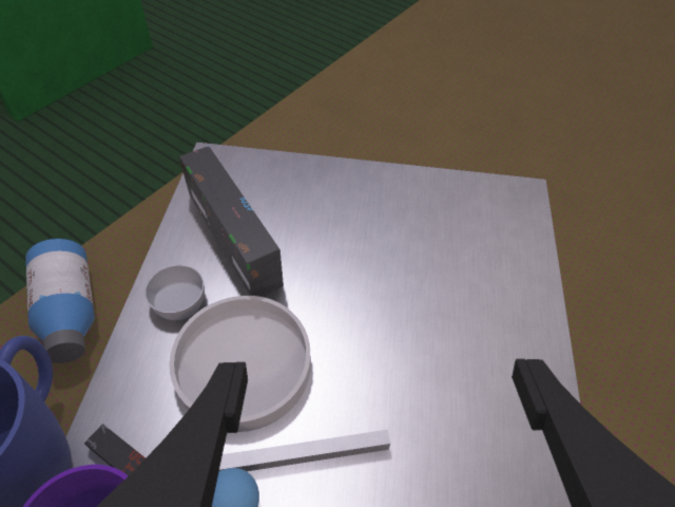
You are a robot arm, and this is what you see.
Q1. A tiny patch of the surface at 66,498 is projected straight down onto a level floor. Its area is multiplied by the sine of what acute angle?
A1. ~3 degrees

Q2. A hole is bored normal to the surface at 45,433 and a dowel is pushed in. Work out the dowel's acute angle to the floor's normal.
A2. ~88 degrees

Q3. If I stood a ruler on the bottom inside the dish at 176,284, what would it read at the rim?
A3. ~1.7 centimetres

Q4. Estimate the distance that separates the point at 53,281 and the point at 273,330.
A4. ~19.0 centimetres

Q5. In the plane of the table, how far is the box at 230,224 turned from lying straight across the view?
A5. ~59 degrees

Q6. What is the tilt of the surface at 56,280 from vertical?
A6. ~77 degrees

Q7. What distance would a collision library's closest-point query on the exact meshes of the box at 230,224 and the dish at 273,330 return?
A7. ~0.8 centimetres

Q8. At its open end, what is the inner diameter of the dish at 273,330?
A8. ~10.9 centimetres

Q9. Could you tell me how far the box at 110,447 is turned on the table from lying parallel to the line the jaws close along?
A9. ~34 degrees

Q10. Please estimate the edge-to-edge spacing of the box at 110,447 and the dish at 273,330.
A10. ~4.5 centimetres

